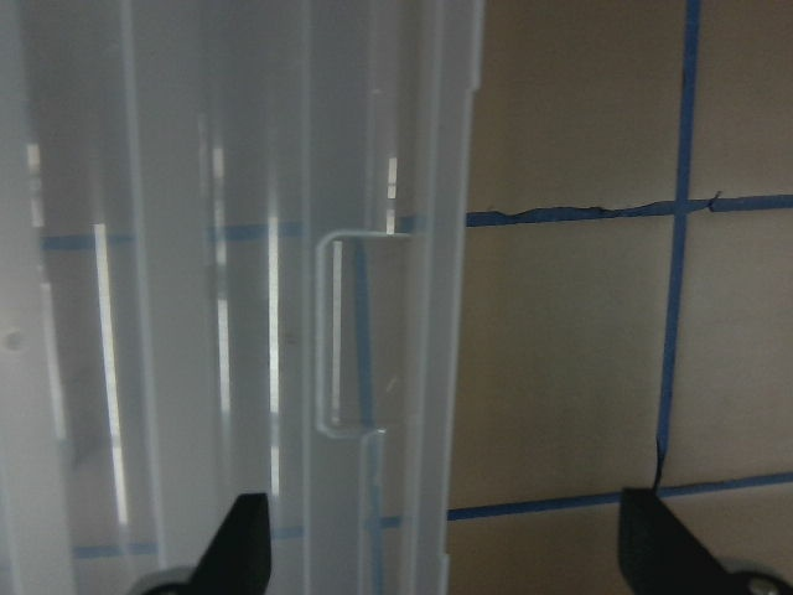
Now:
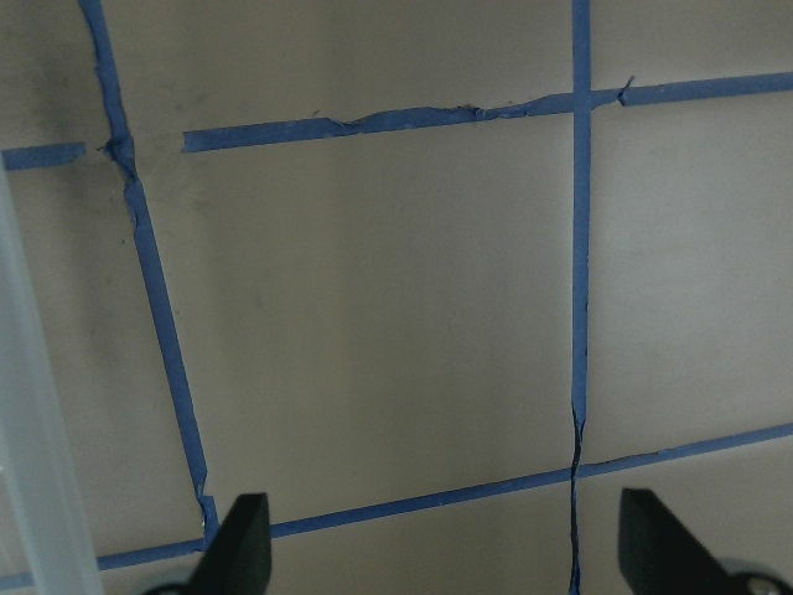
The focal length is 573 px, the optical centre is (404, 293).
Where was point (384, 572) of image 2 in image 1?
[497, 561]
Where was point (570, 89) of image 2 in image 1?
[673, 198]
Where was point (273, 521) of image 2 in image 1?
[418, 510]
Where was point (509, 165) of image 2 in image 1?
[624, 250]
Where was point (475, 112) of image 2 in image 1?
[602, 211]
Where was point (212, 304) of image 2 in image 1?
[399, 339]
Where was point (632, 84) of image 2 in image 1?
[719, 196]
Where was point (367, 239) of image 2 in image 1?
[515, 299]
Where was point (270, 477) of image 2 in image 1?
[420, 475]
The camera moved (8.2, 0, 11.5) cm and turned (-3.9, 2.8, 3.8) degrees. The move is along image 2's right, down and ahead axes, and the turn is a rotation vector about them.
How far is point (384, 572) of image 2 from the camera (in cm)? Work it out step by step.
In image 1: (497, 561)
Lens distortion: small
Corrected for the turn = (497, 561) rotated by (3.9, -2.8, -3.8) degrees = (482, 508)
Shift in x = 482 - 384 = 98 px
Pixels from centre = 482 - 404 = 78 px
Depth = (focal length * move right - pixels from centre * move ahead) / shift = (573 * 8.2 - 78 * 11.5) / 98 = (4698.6 - 897) / 98 = 3801.6 / 98 = 38.8 cm
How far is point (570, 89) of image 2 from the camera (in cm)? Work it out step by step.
In image 1: (673, 198)
Lens distortion: small
Corrected for the turn = (673, 198) rotated by (3.9, -2.8, -3.8) degrees = (635, 143)
Shift in x = 635 - 570 = 65 px
Pixels from centre = 635 - 404 = 231 px
Depth = (focal length * move right - pixels from centre * move ahead) / shift = (573 * 8.2 - 231 * 11.5) / 65 = (4698.6 - 2656.5) / 65 = 2042.1 / 65 = 31.4 cm
